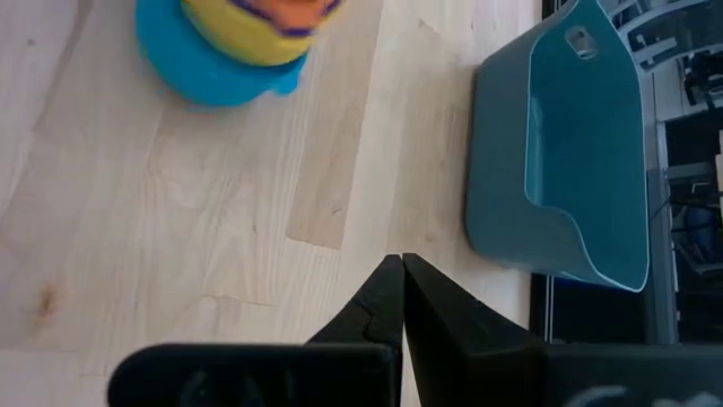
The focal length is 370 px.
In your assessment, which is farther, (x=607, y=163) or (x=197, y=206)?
(x=607, y=163)

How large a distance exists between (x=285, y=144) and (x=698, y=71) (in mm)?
5499

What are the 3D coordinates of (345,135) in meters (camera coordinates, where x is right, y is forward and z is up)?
(-0.015, 0.294, 0.057)

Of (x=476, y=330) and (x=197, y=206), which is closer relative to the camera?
(x=476, y=330)

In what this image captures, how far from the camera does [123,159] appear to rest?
195 millimetres

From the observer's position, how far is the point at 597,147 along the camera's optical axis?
1.471ft

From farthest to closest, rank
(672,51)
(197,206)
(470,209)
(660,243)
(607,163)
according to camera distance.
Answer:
(672,51)
(660,243)
(607,163)
(470,209)
(197,206)

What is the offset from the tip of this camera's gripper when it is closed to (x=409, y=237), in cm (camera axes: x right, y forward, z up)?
(3.0, 22.0, -1.0)

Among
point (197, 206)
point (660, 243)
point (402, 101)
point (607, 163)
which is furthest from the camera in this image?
point (660, 243)

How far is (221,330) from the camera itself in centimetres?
21.9

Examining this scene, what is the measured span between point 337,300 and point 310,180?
91 mm

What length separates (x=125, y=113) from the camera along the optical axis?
19.8 centimetres

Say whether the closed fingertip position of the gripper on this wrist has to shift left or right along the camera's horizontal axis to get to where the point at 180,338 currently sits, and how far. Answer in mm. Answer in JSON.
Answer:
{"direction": "left", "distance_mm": 114}

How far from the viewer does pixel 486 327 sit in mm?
63

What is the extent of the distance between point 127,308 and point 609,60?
52.4 cm

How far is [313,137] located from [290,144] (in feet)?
0.068

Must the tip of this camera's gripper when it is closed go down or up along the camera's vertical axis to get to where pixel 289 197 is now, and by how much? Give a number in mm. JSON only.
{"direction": "up", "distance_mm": 24}

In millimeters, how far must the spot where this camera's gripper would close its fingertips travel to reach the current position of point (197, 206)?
155

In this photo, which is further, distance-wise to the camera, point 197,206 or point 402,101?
point 402,101

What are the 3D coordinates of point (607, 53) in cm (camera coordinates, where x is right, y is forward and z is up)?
(28.1, 41.8, 17.5)

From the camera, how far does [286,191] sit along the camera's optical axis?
0.255 meters

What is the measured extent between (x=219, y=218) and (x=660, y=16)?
147.56 inches

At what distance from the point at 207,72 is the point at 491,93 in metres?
0.296

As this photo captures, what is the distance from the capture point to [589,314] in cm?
209.3

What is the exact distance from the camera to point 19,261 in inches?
6.50

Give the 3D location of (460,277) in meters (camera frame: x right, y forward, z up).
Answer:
(0.098, 0.371, -0.073)

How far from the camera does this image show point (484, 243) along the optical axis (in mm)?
360
